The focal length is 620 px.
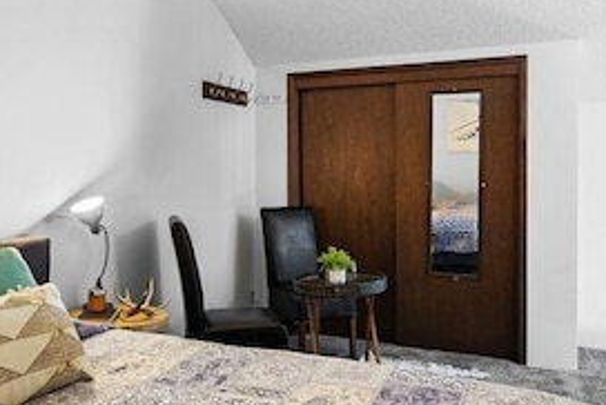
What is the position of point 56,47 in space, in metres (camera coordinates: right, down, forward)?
(-1.11, -0.70, 2.65)

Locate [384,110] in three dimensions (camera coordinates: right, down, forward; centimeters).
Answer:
(54, -67, 457)

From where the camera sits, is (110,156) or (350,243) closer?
(110,156)

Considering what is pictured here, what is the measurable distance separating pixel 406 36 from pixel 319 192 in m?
1.30

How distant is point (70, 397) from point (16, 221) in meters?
1.14

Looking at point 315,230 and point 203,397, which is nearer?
point 203,397

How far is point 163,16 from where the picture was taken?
3474 mm

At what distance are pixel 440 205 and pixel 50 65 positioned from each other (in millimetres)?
2809

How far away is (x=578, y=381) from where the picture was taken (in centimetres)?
392

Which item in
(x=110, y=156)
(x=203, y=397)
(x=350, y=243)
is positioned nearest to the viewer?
(x=203, y=397)

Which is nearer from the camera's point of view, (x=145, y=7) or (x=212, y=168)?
(x=145, y=7)

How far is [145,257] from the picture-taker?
11.2 feet

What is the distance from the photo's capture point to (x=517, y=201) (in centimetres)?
426

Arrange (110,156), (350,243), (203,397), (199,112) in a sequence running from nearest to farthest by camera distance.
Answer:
(203,397)
(110,156)
(199,112)
(350,243)

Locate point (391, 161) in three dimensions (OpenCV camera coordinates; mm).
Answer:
(586, -299, 4560)

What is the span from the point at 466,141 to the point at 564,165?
0.60 metres

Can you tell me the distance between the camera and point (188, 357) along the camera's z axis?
2022 mm

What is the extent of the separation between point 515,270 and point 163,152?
239 centimetres

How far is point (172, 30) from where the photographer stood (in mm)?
3569

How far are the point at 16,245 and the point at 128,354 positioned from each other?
743 millimetres

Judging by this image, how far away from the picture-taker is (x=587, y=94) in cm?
459

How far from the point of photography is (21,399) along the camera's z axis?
1.51 m

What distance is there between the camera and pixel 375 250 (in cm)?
466
